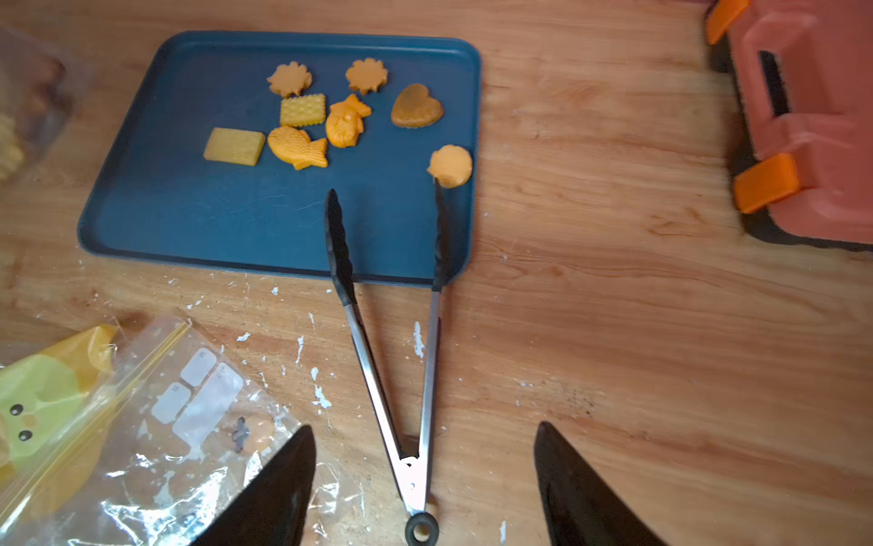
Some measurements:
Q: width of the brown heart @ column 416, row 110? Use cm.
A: 4.5 cm wide.
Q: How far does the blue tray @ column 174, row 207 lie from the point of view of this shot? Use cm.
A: Roughly 30.7 cm from the viewpoint.
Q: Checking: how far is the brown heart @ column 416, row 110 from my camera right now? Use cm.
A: Maybe 31.2 cm.
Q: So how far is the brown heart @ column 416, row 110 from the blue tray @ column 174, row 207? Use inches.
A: It's about 10.3 in.
